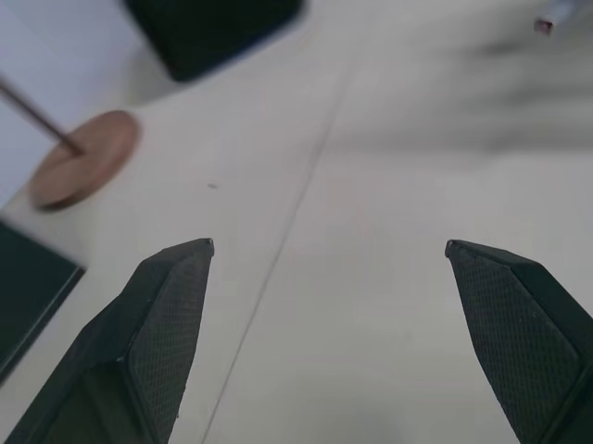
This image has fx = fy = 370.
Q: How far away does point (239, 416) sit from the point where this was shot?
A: Approximately 17.9 centimetres
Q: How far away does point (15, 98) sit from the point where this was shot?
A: Approximately 39.9 centimetres
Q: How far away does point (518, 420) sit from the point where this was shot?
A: Approximately 7.2 centimetres
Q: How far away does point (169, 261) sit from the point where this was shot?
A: Approximately 7.7 centimetres
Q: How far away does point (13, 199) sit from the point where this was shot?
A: Approximately 44.4 centimetres
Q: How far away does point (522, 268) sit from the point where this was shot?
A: Approximately 7.4 centimetres
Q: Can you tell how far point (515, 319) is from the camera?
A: Approximately 7.2 centimetres
